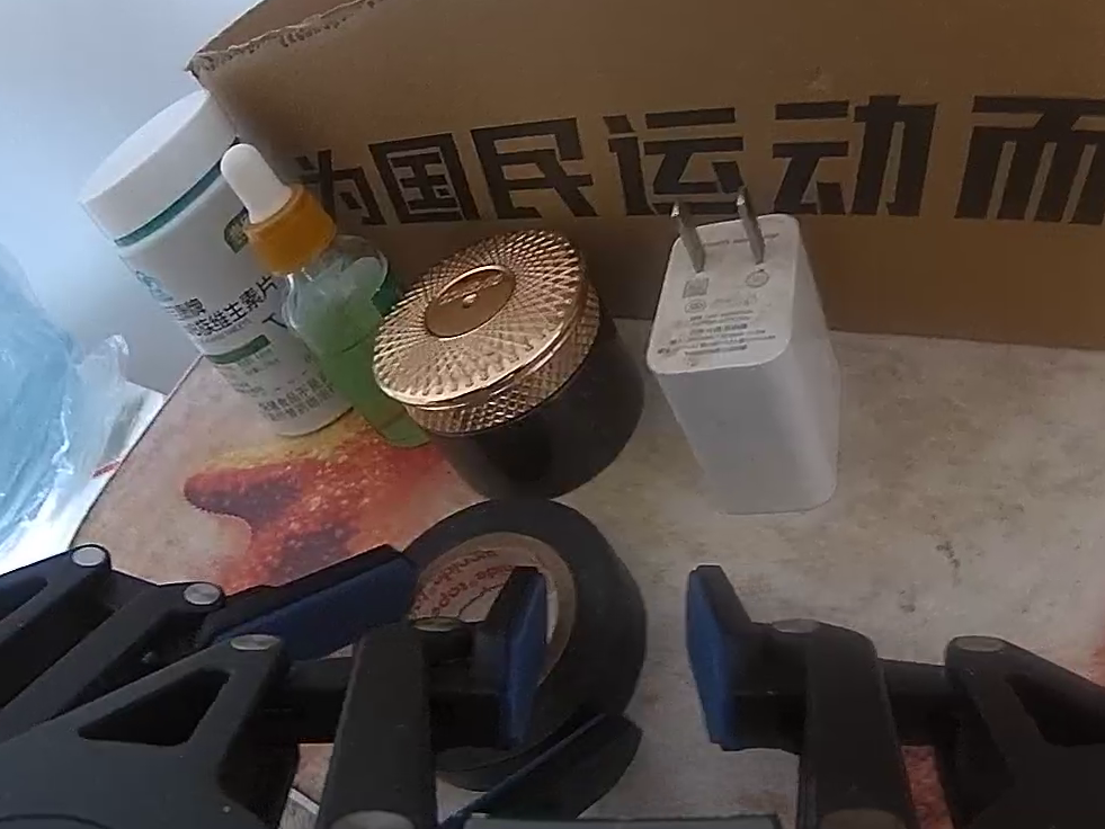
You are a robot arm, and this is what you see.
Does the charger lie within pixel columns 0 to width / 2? No
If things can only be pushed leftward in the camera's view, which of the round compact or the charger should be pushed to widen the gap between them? The round compact
